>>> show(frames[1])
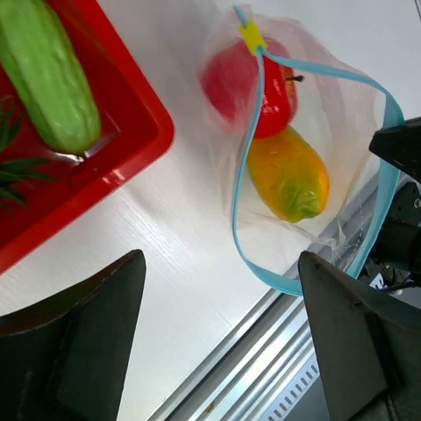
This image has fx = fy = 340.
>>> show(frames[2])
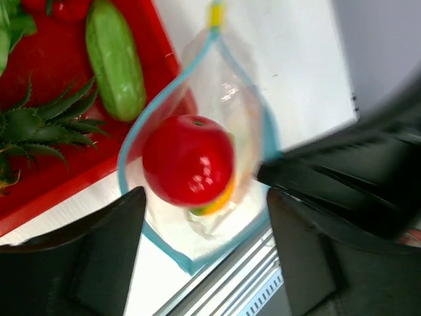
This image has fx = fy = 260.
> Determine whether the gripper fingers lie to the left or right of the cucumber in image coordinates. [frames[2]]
right
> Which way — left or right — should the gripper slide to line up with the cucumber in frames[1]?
left
